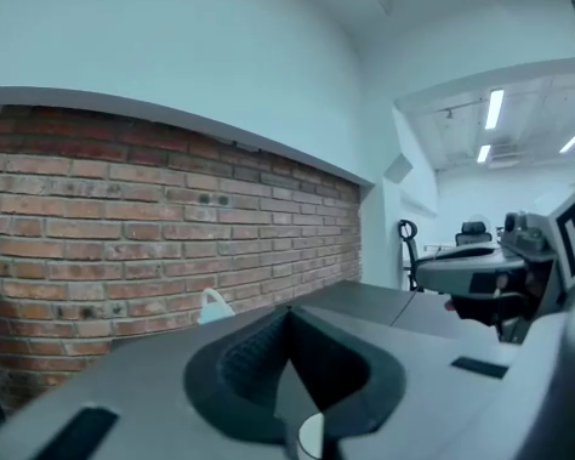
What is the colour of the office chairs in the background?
Black
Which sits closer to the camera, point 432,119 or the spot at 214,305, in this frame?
The spot at 214,305.
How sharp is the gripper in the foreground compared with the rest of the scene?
The gripper in the foreground appears blurry, while the wall behind it is somewhat sharper.
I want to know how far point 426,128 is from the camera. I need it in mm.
2709 millimetres.
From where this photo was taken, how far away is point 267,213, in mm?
772 millimetres.
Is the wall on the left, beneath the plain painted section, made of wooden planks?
No, it is made of bricks.
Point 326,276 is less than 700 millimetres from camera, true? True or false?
False.
